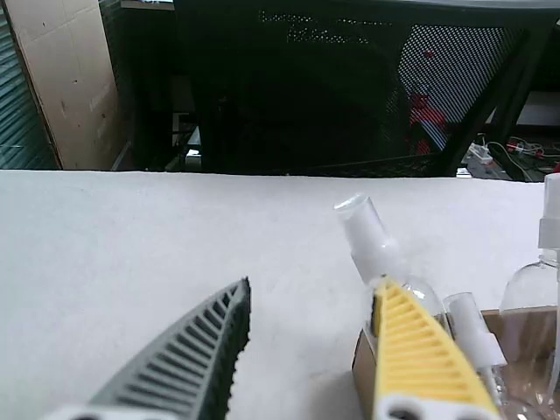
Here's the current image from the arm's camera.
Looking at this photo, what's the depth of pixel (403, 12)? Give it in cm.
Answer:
40 cm
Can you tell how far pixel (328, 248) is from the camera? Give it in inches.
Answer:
14 in
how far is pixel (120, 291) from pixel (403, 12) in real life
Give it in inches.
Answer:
15 in
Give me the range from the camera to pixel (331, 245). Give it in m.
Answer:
0.36 m
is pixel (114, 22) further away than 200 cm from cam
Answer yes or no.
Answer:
no
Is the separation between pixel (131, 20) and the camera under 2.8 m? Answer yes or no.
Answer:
yes
